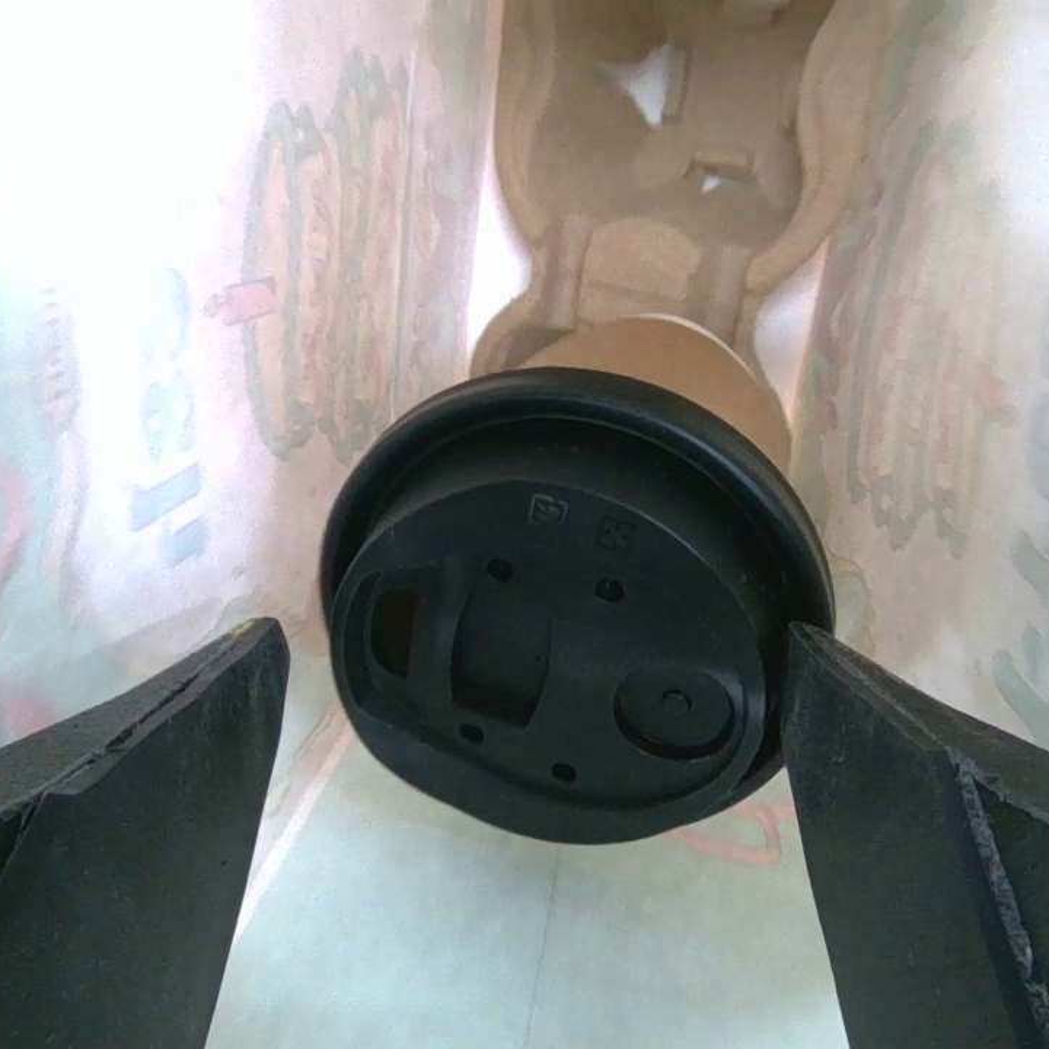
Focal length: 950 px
Does the width of the coffee @ (x=576, y=602) exceed 0.045 metres?

yes

Is the coffee @ (x=576, y=602) or the tray @ (x=665, y=165) the nearer one?

the coffee

